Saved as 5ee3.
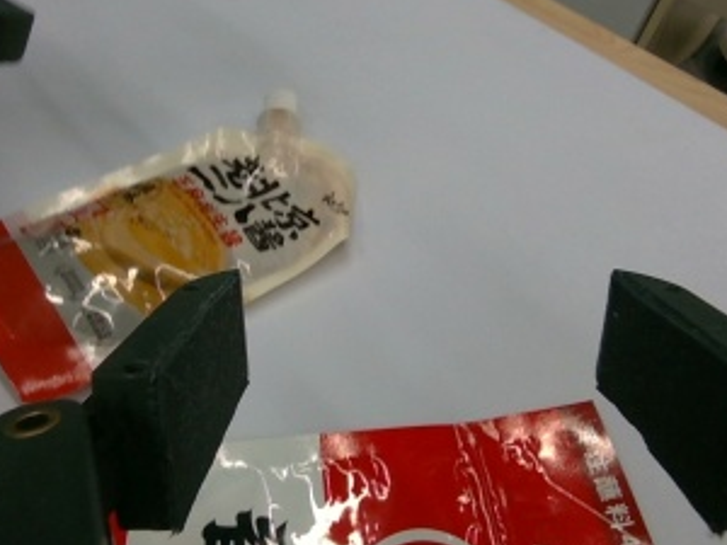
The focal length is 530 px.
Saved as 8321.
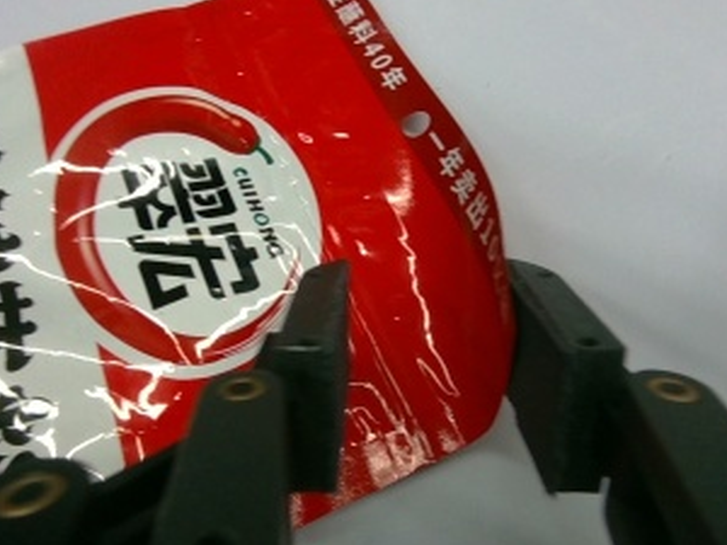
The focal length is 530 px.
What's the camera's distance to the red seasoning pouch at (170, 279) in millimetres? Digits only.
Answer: 124
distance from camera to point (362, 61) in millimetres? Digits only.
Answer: 150
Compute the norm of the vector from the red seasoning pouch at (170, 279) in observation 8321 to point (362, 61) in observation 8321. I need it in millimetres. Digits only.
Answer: 81
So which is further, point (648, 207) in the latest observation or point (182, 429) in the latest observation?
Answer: point (648, 207) in the latest observation
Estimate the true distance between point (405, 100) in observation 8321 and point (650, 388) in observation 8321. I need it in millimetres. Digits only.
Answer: 101
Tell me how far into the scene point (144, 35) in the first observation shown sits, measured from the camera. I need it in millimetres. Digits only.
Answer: 322
